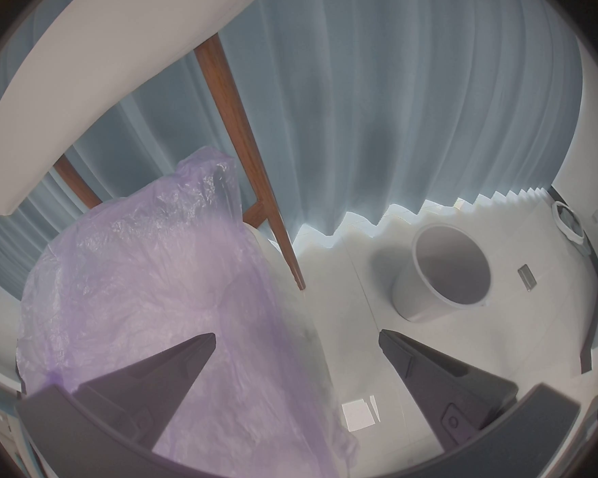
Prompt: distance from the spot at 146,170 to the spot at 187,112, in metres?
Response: approximately 0.166 m

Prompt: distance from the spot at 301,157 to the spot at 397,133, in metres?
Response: approximately 0.267 m

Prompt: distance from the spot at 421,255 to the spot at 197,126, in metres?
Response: approximately 0.693 m

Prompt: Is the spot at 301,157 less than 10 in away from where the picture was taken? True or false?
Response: false

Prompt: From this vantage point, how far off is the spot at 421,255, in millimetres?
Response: approximately 466 mm

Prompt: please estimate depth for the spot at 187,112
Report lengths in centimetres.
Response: approximately 30.4 cm

